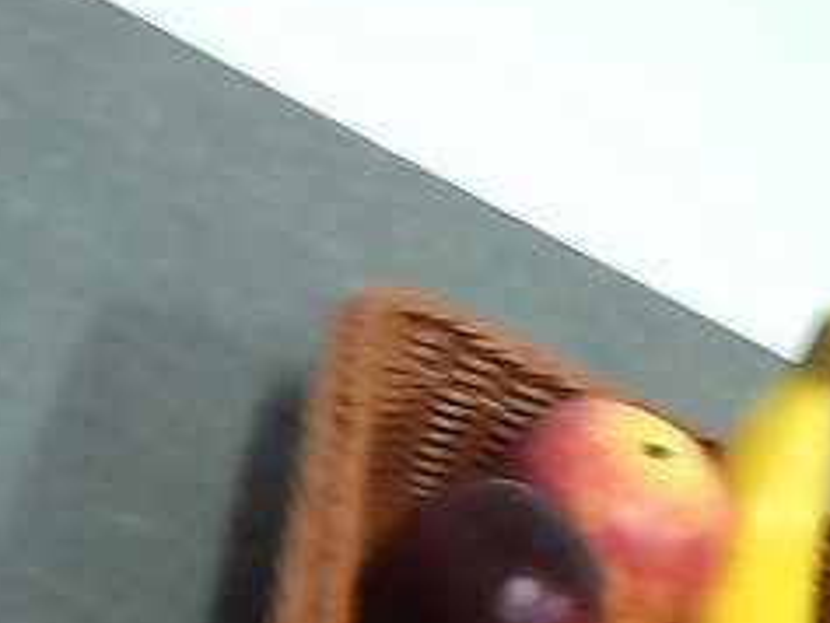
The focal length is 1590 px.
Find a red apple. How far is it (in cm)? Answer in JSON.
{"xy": [632, 477], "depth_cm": 42.7}
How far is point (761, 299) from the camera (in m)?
0.790
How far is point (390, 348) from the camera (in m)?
0.474
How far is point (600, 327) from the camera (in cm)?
71.6
